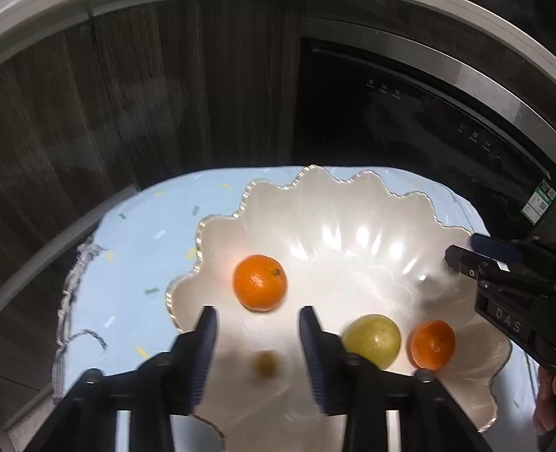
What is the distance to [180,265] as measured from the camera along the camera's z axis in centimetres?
23.6

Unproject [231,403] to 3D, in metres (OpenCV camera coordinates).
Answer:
(-0.028, 0.114, 0.130)

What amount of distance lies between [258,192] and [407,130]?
0.362m

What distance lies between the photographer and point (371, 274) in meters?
0.240

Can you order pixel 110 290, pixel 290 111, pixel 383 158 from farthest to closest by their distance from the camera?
pixel 290 111 > pixel 383 158 > pixel 110 290

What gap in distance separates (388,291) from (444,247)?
0.078 metres

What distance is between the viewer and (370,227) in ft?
0.817

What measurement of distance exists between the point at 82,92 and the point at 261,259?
0.336 meters

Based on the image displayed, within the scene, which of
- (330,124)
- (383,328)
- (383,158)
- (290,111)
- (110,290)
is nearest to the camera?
(383,328)

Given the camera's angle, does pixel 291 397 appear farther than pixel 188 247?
No

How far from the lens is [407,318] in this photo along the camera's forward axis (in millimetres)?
209

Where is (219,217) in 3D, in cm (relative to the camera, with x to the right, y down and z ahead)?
(-4.7, -0.7, 19.5)

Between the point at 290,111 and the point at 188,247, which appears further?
the point at 290,111

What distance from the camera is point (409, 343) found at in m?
0.190

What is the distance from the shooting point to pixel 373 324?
0.529ft

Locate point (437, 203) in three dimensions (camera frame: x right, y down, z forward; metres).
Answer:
(0.243, -0.040, 0.323)

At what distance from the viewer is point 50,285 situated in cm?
31.2

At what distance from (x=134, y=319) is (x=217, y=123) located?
404mm

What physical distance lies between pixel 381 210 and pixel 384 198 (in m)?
0.013

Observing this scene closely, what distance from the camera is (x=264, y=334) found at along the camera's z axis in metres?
0.191

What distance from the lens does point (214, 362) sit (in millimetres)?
150

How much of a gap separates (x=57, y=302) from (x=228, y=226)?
44.4 centimetres

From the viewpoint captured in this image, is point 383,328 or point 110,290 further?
point 110,290
